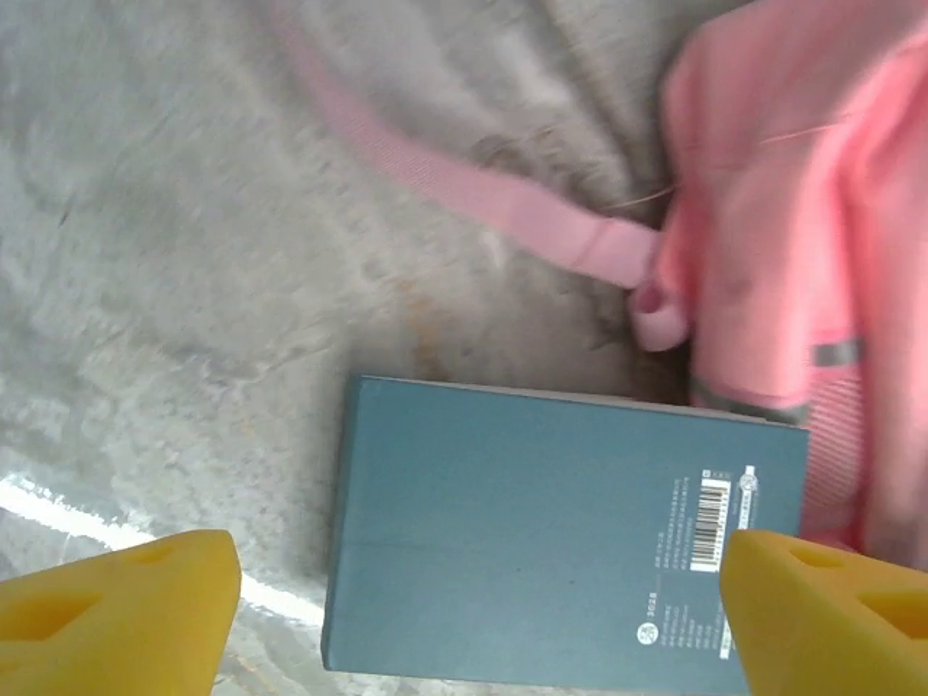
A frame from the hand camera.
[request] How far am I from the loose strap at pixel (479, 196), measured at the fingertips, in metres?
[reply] I'd put it at 0.141m.
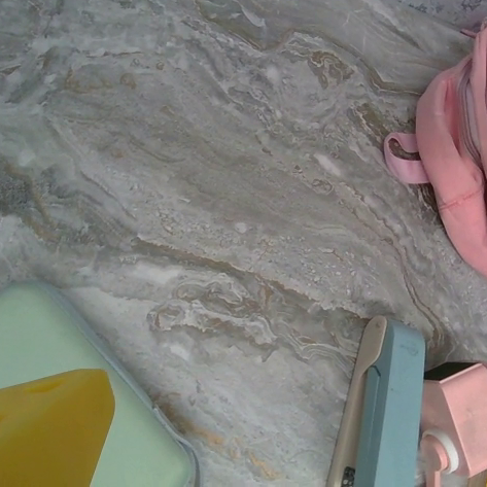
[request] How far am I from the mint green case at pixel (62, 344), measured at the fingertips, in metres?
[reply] I'd put it at 0.218m.
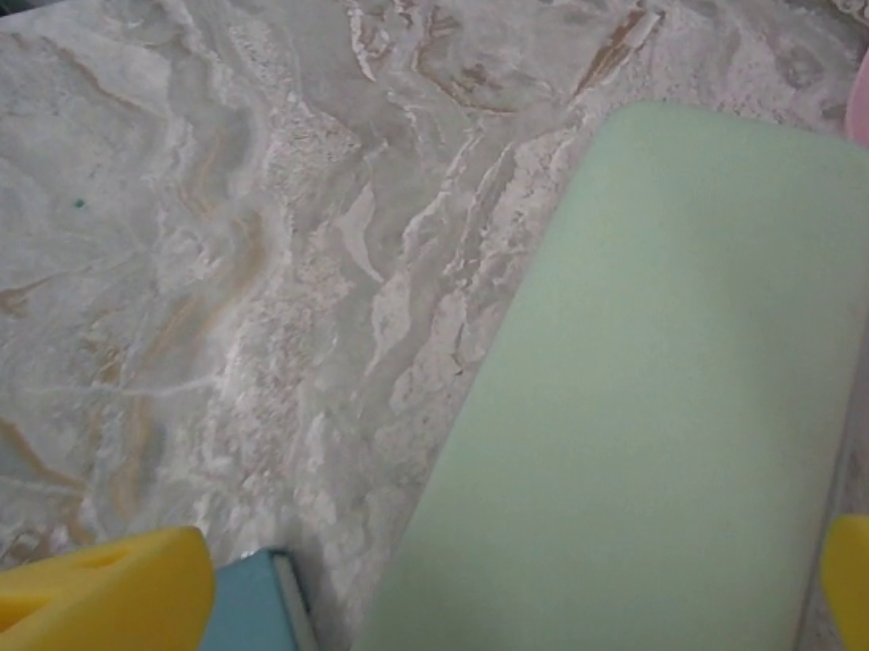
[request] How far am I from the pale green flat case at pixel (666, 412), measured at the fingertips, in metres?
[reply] I'd put it at 0.039m.
